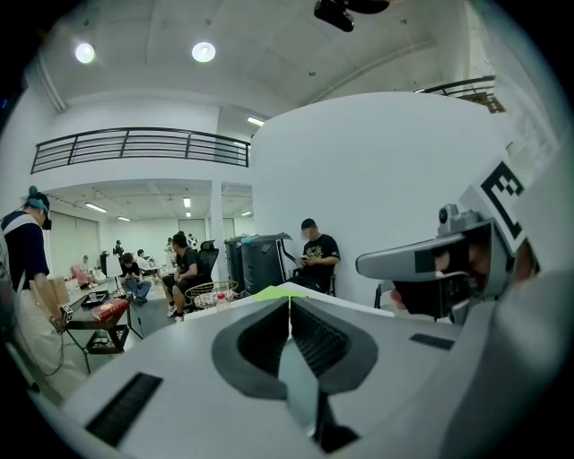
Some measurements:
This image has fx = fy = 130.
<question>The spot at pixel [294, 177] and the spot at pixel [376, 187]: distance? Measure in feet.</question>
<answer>4.0 ft</answer>
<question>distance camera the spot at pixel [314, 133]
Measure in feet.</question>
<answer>5.4 ft</answer>
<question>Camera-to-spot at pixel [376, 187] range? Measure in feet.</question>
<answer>3.8 ft</answer>
